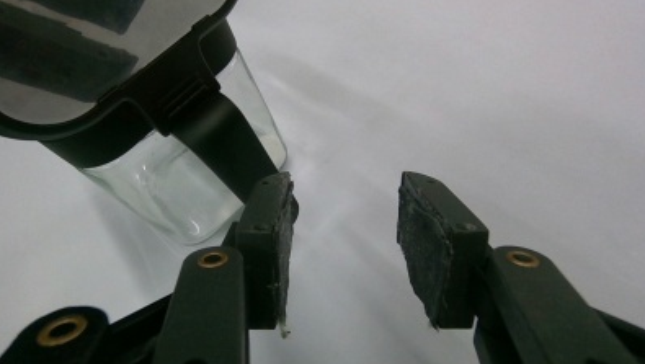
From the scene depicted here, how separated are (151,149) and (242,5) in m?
0.214

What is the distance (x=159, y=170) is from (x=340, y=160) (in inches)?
3.28

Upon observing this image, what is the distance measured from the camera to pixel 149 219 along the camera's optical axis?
0.474 feet

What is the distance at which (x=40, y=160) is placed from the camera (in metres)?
0.235

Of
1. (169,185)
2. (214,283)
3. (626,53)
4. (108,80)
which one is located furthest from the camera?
(626,53)

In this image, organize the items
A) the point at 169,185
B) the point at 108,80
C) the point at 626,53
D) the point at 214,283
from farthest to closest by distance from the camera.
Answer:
the point at 626,53
the point at 169,185
the point at 108,80
the point at 214,283

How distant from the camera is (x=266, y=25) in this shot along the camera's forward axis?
0.858ft

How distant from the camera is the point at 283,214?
0.083 meters

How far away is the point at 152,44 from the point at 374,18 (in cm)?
18.2

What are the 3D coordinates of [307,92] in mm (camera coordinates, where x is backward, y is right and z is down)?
(-209, -9, -53)

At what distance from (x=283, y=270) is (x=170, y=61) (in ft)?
0.206

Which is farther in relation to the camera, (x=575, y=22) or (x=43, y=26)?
(x=575, y=22)

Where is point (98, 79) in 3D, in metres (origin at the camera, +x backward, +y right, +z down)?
(-0.083, -0.053, -0.025)

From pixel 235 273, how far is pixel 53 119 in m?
0.059

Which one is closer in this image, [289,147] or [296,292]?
[296,292]

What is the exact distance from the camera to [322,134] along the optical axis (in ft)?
0.617

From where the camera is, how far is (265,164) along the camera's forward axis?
9.8 centimetres

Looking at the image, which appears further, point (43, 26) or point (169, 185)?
point (169, 185)

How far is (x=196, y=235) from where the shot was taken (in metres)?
0.163

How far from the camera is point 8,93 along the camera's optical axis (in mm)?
73

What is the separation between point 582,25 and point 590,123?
7.0cm

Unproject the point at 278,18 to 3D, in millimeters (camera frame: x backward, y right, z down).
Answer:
(-264, -33, -122)

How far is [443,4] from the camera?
0.227m
